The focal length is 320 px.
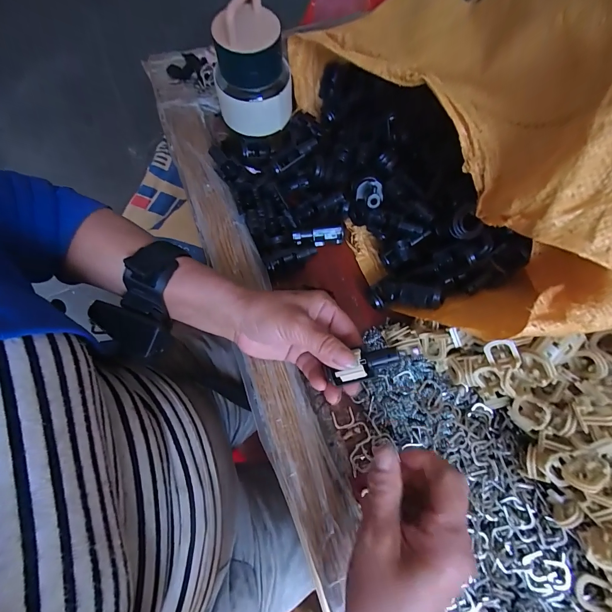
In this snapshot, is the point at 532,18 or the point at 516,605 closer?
the point at 516,605

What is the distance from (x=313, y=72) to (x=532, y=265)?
1.021ft

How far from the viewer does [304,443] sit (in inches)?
10.56

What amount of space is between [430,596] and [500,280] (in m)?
0.23

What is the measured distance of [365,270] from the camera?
328 millimetres

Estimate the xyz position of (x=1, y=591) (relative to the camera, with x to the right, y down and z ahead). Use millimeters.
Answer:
(-115, 107, 122)

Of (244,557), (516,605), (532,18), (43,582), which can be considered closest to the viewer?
(43,582)

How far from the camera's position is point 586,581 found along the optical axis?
22.8cm

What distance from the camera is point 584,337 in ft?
0.78

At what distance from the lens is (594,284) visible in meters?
0.22

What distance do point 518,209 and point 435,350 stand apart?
140mm

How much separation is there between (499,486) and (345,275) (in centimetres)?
22.1

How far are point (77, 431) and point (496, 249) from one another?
0.33m

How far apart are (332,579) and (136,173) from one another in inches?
58.75

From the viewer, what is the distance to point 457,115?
22.4cm

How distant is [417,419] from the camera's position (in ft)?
0.91

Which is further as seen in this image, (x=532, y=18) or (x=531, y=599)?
(x=532, y=18)

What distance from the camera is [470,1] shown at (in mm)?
340

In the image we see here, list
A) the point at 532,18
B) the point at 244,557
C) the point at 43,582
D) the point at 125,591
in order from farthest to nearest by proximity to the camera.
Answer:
1. the point at 244,557
2. the point at 532,18
3. the point at 125,591
4. the point at 43,582

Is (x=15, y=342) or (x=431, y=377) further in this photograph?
(x=431, y=377)

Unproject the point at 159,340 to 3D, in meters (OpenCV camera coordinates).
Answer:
(-0.117, 0.028, 0.258)

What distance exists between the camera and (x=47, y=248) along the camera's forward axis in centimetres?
25.1

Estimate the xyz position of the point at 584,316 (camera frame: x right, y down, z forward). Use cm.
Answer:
(17.6, 0.7, 20.5)
